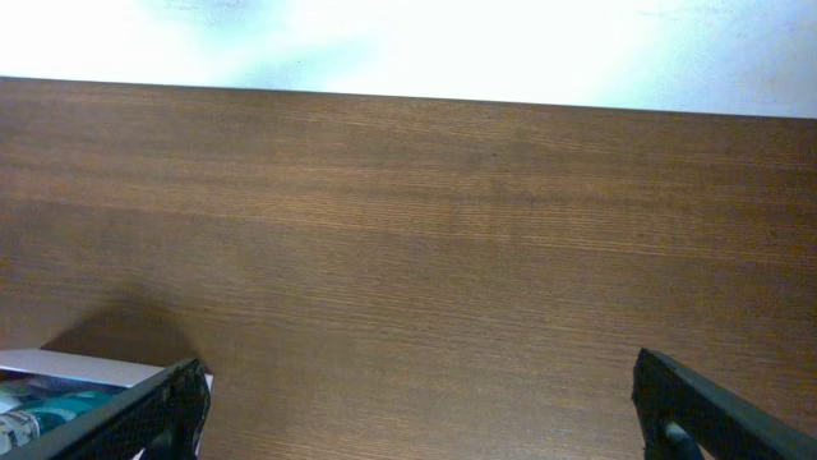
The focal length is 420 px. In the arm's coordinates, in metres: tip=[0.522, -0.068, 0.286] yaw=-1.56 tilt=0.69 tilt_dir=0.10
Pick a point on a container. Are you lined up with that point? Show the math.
Container: at (64, 371)
Going straight down, the gripper lands at: (428, 349)
Offset right in the image ≈ -0.293 m
Offset up in the image ≈ -0.020 m
Image right, in the arm's axes = (cos(yaw), sin(yaw)) = (cos(-1.56), sin(-1.56)) = (0.011, -1.000)
Image up, in the arm's axes = (-sin(yaw), cos(yaw)) = (1.000, 0.011)
Move = offset right * image right + offset up * image up = -0.293 * (0.011, -1.000) + (-0.020) * (1.000, 0.011) = (-0.023, 0.293) m
New position = tip + move = (0.522, -0.068) + (-0.023, 0.293) = (0.499, 0.225) m
Distance to move = sqrt((-0.023)^2 + 0.293^2) = 0.294 m
Lined up (within 0.02 m)? 0.294 >= 0.02, so no
